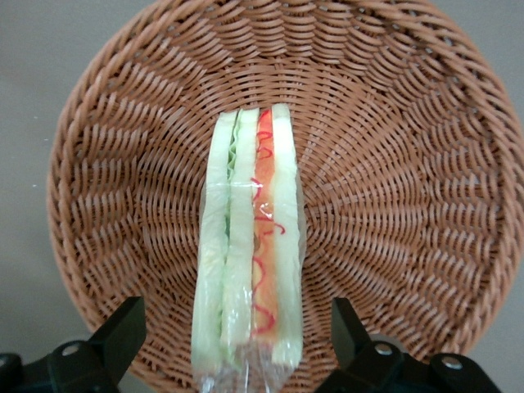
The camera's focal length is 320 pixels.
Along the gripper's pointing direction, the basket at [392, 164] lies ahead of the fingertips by 73 millimetres.
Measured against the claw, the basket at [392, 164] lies right.
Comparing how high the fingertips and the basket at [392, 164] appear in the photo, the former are lower.
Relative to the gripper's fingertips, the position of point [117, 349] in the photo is lower.
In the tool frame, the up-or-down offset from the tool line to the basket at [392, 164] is 67 millimetres up.
